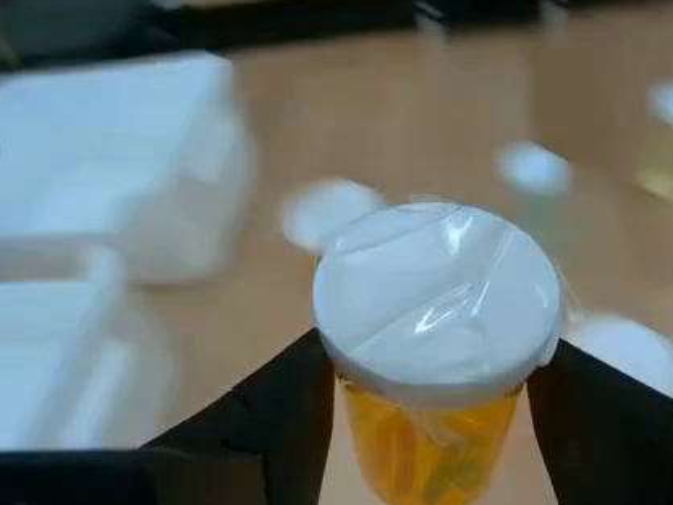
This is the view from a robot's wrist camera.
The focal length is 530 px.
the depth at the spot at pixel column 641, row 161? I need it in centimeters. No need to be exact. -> 31 centimeters
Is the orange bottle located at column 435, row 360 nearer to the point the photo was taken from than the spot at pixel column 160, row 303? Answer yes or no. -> Yes
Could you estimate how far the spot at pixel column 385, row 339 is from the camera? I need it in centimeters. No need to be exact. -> 9 centimeters
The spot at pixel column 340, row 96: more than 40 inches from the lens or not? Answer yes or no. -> No
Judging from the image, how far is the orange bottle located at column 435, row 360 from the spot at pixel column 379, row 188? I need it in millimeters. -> 282 millimeters
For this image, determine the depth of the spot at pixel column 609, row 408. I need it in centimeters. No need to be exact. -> 7 centimeters
